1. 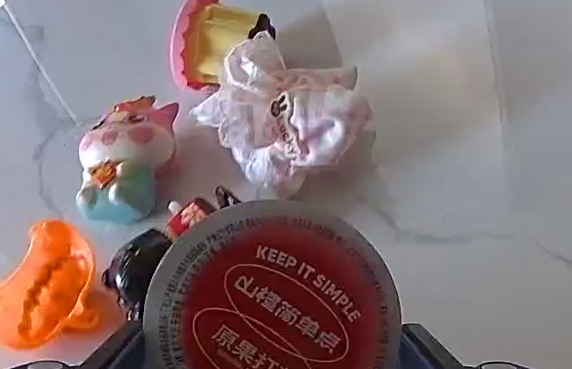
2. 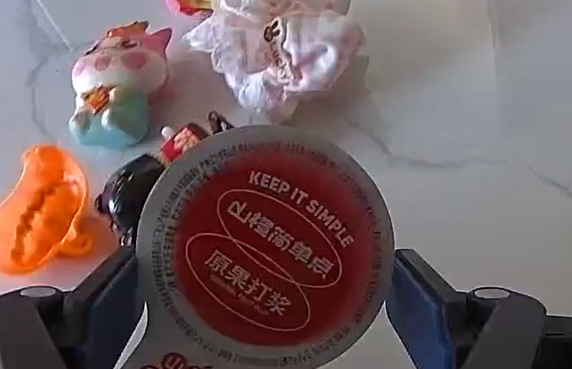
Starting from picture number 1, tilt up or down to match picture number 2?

down

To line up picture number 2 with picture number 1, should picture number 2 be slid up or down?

down

